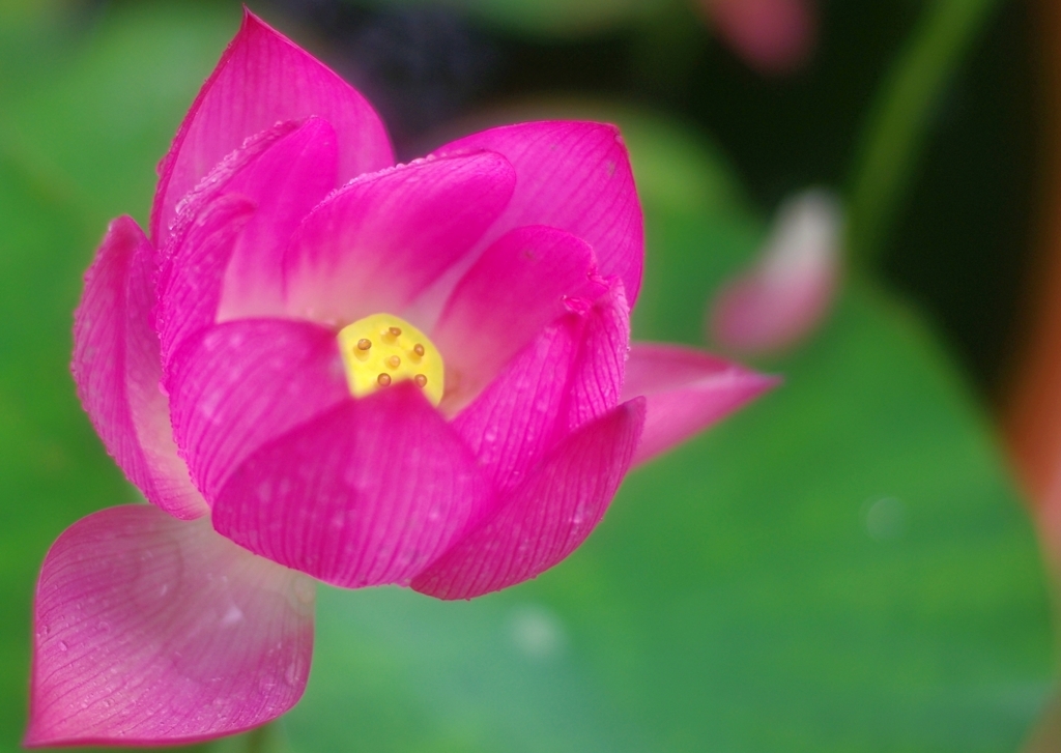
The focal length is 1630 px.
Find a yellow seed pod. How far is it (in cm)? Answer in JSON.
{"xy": [390, 356], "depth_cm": 31.9}
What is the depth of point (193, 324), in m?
0.262
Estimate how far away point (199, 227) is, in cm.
26.0
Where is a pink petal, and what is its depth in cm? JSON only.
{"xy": [128, 370], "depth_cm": 26.9}
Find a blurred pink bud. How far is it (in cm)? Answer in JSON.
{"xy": [783, 280], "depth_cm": 45.0}
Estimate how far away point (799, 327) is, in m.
0.458
